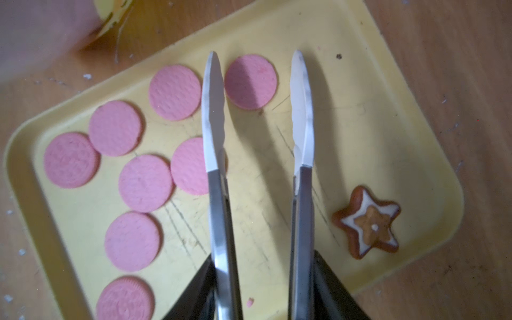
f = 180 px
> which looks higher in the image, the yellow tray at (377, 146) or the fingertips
the yellow tray at (377, 146)
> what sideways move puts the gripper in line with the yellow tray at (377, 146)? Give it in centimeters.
right: 9.6
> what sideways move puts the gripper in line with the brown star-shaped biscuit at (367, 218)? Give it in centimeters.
right: 7.8
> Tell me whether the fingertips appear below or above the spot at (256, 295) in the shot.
above
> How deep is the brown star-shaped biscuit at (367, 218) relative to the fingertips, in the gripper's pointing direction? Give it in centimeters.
3.8
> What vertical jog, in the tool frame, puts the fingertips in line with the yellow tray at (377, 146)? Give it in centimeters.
up: 3.0
